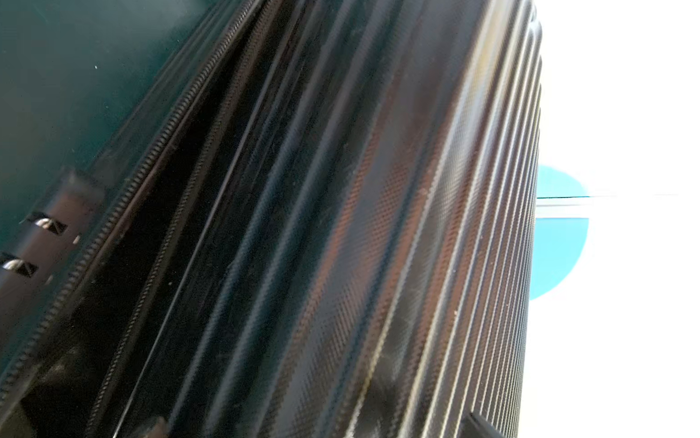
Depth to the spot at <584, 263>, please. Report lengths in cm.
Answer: Around 67.2 cm.
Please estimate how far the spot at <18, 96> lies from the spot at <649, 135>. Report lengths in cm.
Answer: Around 78.9 cm.
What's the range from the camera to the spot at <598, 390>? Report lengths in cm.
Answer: Around 65.9 cm.
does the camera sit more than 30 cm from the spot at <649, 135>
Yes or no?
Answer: Yes.
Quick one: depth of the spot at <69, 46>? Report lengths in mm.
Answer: Around 156 mm.
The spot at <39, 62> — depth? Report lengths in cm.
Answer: Around 14.6 cm.
